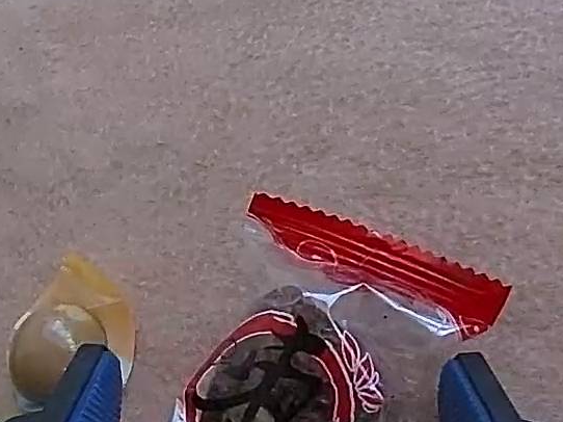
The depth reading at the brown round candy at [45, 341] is 15 cm.
